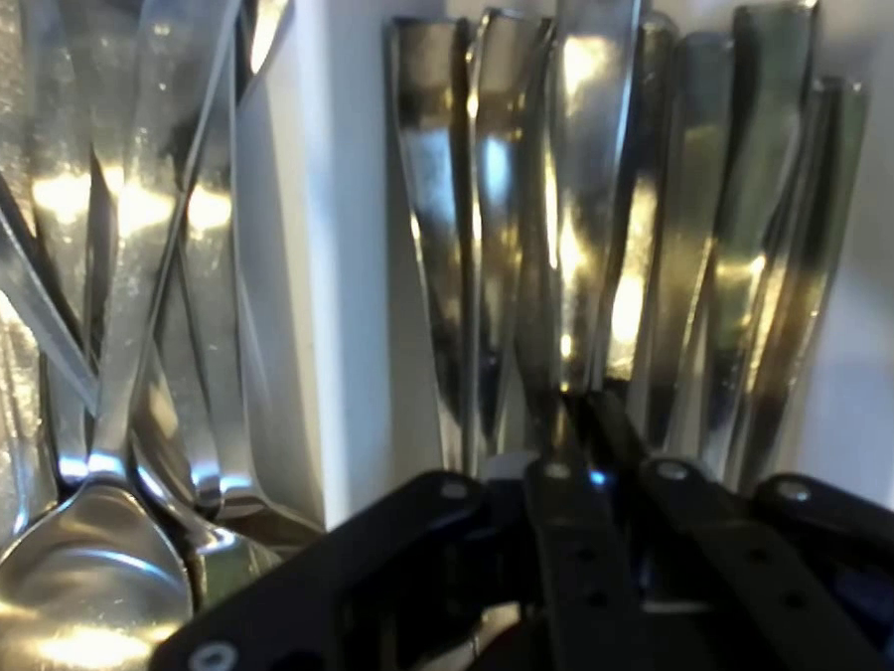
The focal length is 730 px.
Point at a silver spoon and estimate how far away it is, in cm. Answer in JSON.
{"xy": [703, 53], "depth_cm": 15.3}
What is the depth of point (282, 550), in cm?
19.0
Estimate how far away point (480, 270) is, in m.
0.17
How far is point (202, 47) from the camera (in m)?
0.16
